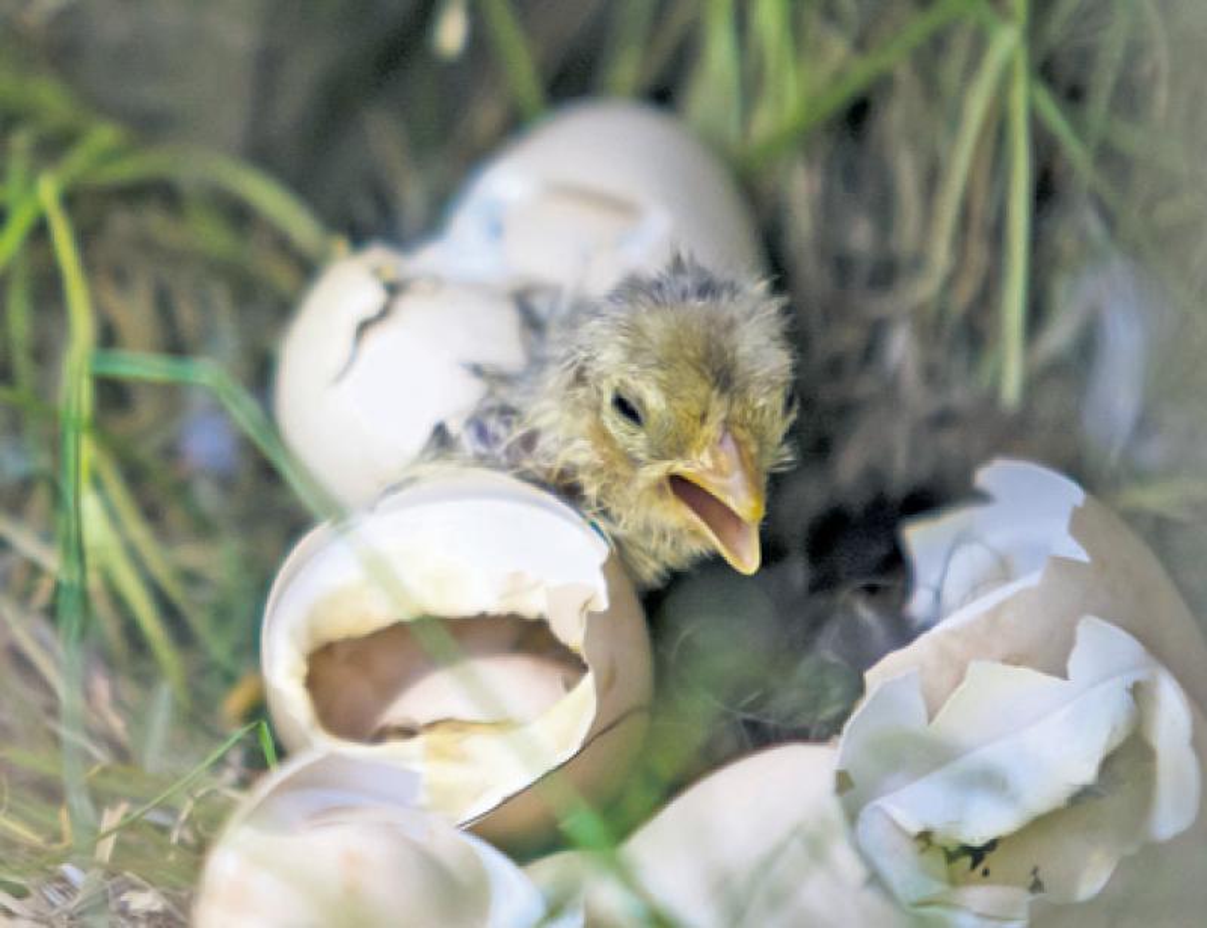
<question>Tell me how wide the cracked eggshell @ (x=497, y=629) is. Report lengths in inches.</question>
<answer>1.5 in.</answer>
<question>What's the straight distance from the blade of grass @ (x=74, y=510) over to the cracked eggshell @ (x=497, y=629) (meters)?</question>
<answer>0.045 m.</answer>
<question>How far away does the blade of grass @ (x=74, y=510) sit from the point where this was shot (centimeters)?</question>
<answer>22.8 cm.</answer>
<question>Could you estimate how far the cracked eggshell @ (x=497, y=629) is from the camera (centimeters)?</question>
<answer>22.9 cm.</answer>
